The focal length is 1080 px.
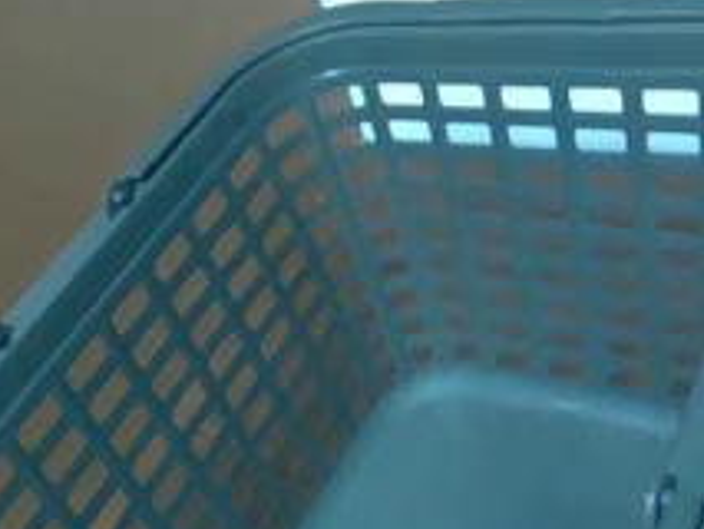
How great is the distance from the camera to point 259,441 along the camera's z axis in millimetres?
599

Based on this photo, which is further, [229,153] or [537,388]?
[537,388]

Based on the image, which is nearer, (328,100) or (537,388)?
(328,100)

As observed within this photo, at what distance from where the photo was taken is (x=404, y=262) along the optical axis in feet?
2.158

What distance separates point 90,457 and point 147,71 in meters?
0.325

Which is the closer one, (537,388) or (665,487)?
(665,487)

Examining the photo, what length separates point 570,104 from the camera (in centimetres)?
53.4

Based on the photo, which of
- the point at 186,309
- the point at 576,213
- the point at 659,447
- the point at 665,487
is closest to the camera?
the point at 665,487

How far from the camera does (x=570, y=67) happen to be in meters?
0.518

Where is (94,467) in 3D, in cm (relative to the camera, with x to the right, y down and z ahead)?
(-12.5, 9.8, 50.5)

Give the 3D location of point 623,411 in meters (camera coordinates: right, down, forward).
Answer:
(0.158, 0.088, 0.655)

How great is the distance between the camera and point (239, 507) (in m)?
0.590

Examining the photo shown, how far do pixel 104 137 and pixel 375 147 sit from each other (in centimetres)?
19.0

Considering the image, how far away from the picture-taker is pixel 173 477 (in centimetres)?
54.7

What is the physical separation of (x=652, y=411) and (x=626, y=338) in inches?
2.02

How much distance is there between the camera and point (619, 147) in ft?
1.768

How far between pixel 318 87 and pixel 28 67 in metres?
0.180

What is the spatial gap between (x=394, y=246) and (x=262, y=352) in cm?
10.9

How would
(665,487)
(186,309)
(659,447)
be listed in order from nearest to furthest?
(665,487), (186,309), (659,447)

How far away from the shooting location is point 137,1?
70.0 centimetres

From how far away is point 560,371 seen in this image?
0.668 metres

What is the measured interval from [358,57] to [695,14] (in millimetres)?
170

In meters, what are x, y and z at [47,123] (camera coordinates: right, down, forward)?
(-0.186, -0.086, 0.642)
